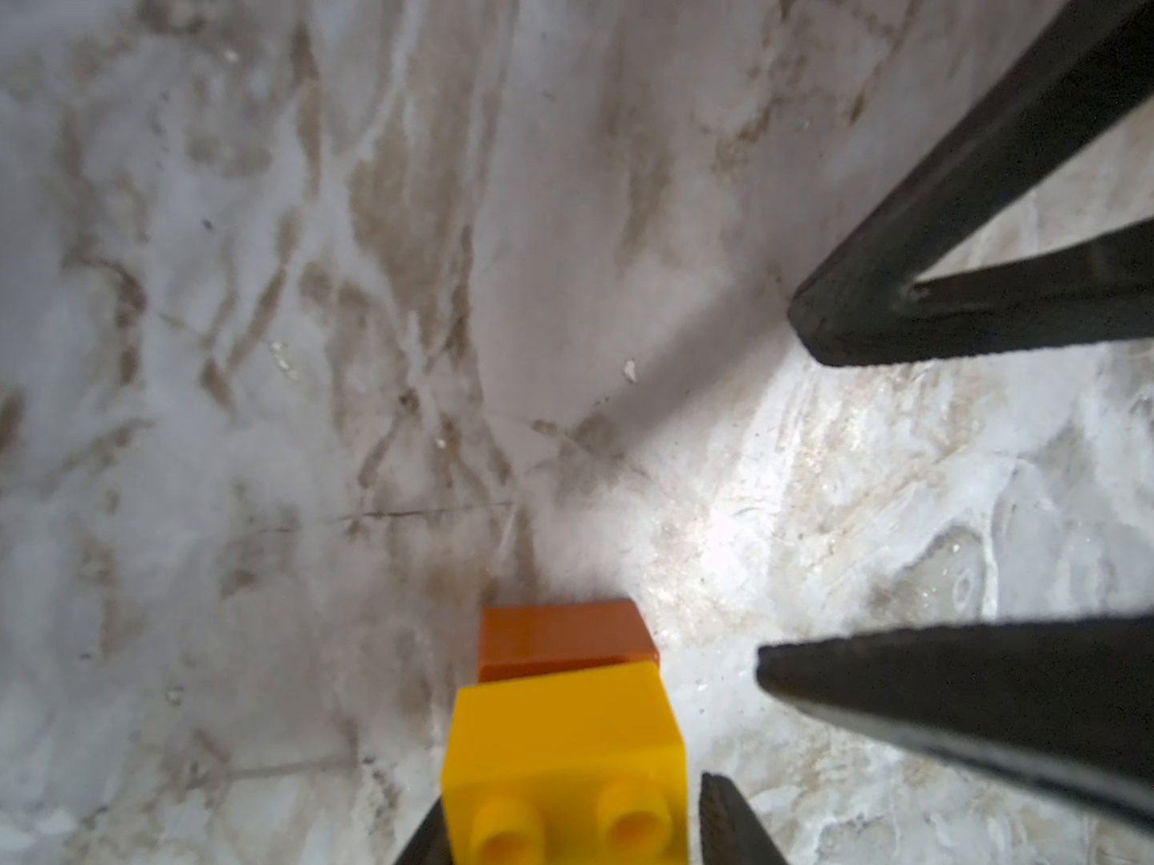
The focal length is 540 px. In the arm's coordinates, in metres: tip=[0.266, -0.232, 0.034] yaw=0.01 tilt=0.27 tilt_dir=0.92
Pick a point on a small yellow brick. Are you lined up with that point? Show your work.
Small yellow brick: pixel (567, 765)
Going straight down, the gripper lands at: (594, 805)
Gap right in the image ≈ -0.007 m
Gap up in the image ≈ 0.024 m
Image right, in the arm's axes = (cos(yaw), sin(yaw)) = (cos(0.01), sin(0.01)) = (1.000, 0.010)
Image up, in the arm's axes = (-sin(yaw), cos(yaw)) = (-0.010, 1.000)
Move = gap right × image right + gap up × image up = -0.007 × (1.000, 0.010) + 0.024 × (-0.010, 1.000) = (-0.007, 0.024) m
Target = tip + move = (0.266, -0.232) + (-0.007, 0.024) = (0.259, -0.208) m
Distance to move = √((-0.007)² + 0.024²) = 0.025 m
Lined up (within 0.02 m)? 0.025 ≥ 0.02, so no
